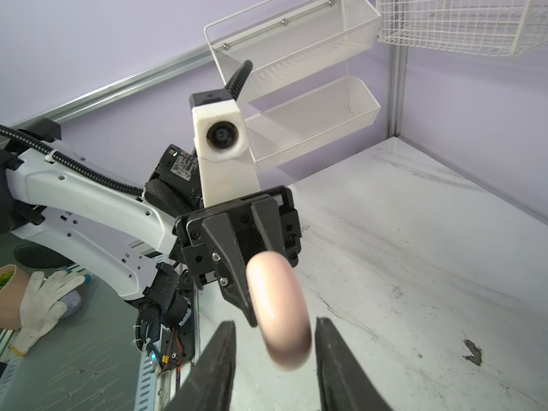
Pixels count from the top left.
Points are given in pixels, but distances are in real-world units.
Find the distance between point (55, 74) and point (321, 101). -> Roughly 60.4 centimetres.
Please report the distance between the lens and point (335, 356). -> Approximately 7.2 centimetres.
Estimate the camera's range to point (525, 116). -> I'd estimate 43.0 centimetres.
From the viewpoint of this shot, is point (55, 74) under 20 centimetres away? Answer yes or no. -> No.
Quick one: depth of point (85, 309)? -> Depth: 62.6 centimetres.
Estimate the camera's range to point (321, 101). -> Its depth is about 63.1 centimetres.
Less than 100 centimetres from the camera: is that where point (535, 172) is? Answer yes or no. -> Yes.
